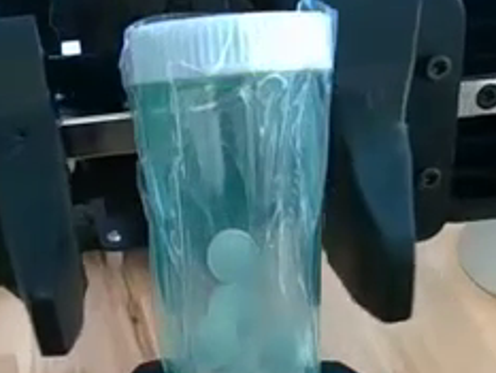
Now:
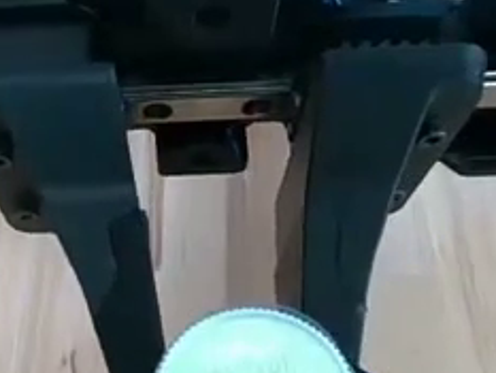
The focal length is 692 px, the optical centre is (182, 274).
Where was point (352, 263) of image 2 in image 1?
moved
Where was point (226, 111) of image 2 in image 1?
moved
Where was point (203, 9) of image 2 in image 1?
moved
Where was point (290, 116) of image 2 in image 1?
moved
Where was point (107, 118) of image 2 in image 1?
moved
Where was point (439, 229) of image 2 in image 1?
[386, 357]
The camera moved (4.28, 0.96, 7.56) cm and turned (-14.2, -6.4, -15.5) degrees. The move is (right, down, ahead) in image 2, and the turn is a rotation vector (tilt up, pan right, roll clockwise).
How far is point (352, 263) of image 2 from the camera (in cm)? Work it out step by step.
In image 1: it moved, so can't triangulate
Estimated depth: about 12.2 cm
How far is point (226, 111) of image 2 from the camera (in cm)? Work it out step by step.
In image 1: it moved, so can't triangulate
Estimated depth: about 13.8 cm
